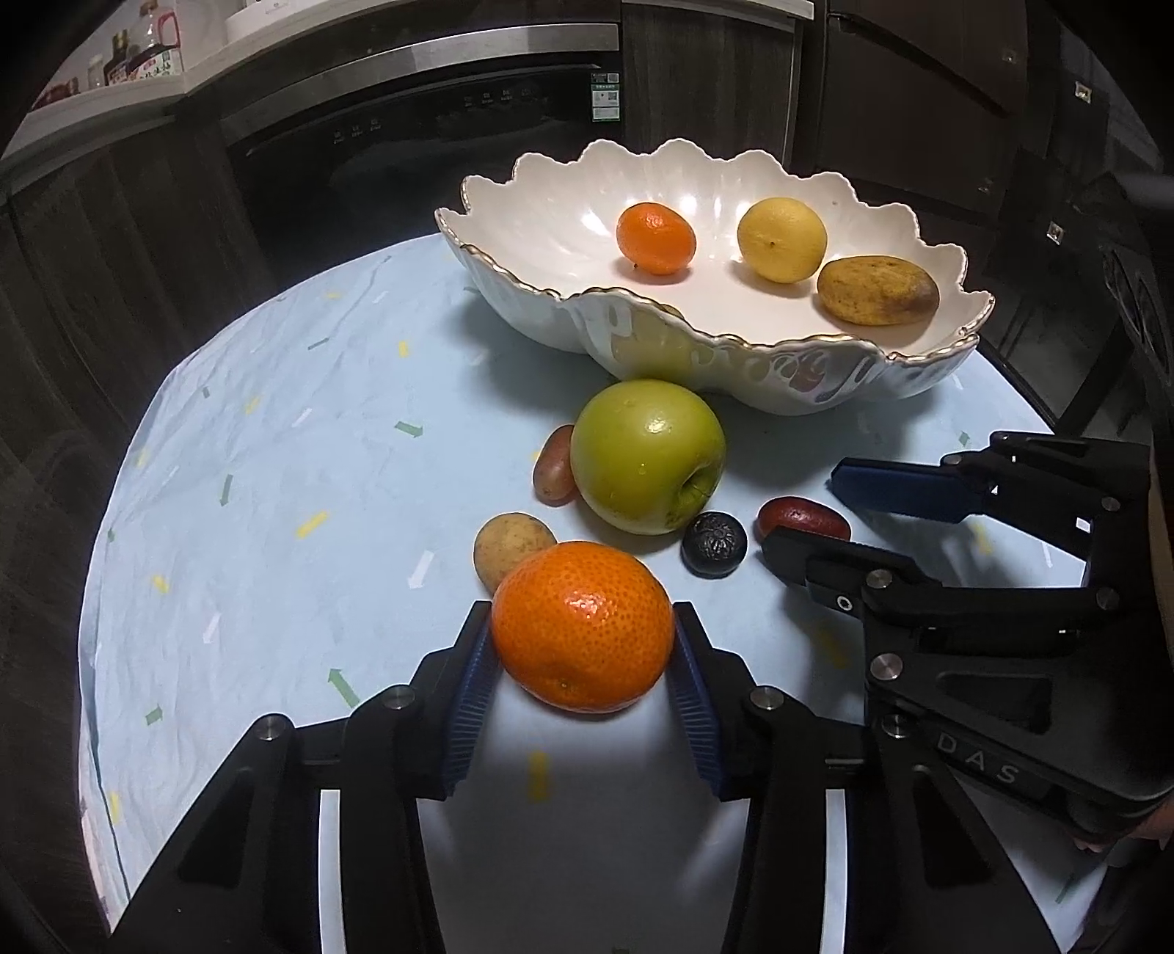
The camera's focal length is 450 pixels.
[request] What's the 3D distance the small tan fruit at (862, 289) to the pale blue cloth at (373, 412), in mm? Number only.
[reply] 252
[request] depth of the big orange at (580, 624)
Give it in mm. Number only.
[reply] 94
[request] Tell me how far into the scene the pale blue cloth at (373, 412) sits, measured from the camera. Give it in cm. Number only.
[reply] 19.3
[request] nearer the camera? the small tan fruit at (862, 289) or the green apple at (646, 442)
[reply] green apple
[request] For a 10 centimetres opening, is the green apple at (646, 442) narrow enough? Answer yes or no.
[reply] Yes
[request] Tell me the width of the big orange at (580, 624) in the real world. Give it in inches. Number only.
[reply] 1.7
